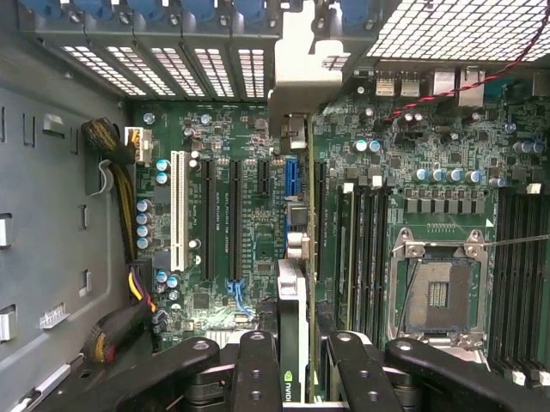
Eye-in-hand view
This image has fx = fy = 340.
### gripper aperture needed for the square CPU socket? Give it in mm.
It's about 47 mm across.

### At what distance from the camera does the square CPU socket appear? Give it in mm.
Estimated at 261 mm.

### Please identify which of the green motherboard and the gpu is nearest the camera.
The gpu is closer to the camera.

### Measure how far the gpu at (292, 330) and the green motherboard at (224, 129) are from each other. Give it in mm.
Around 165 mm, point to point.

